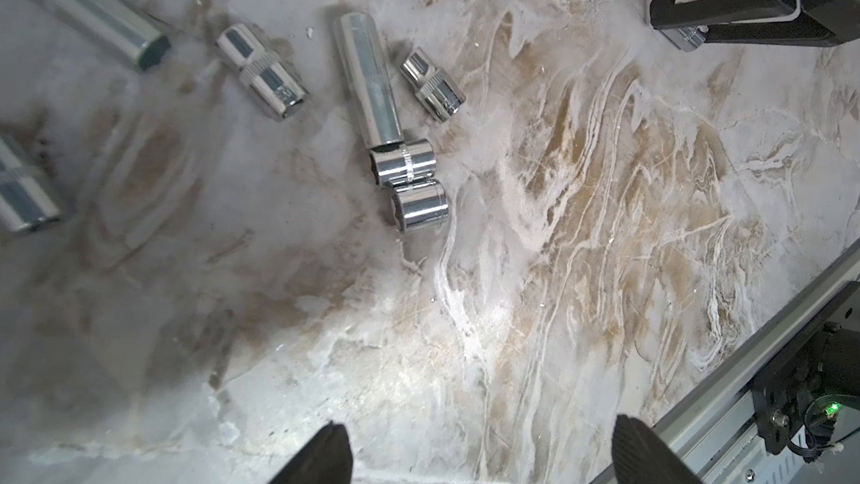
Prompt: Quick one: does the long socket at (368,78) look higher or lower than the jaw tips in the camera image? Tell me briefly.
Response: In the camera image, the long socket at (368,78) appears higher than the jaw tips.

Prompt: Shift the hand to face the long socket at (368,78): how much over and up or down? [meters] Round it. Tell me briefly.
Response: Just 0.05 m left and 0.07 m up.

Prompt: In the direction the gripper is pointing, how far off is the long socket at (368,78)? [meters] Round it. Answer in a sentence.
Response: I'd say 0.09 m.

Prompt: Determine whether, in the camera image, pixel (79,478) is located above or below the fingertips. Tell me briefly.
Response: In the camera image, pixel (79,478) is below the fingertips.

